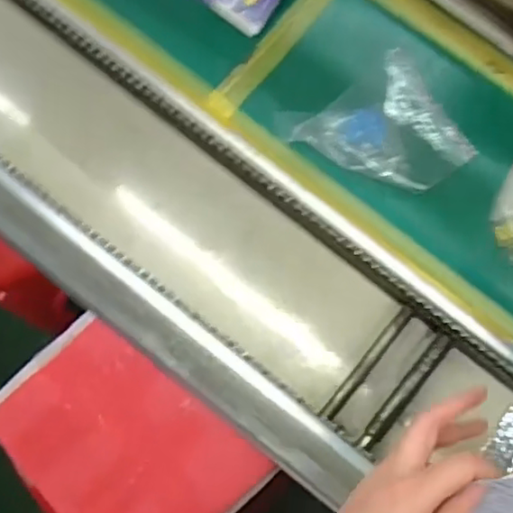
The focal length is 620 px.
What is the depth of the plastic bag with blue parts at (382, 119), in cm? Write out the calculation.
Edges: (289, 142), (404, 55)
Real size ~ 11.9 cm
Size in the image = sqrt((404 - 289)**2 + (142 - 55)**2) = 144 px
Depth = focal length * real size / size in the image = 620 * 11.9 / 144 = 51.2 cm
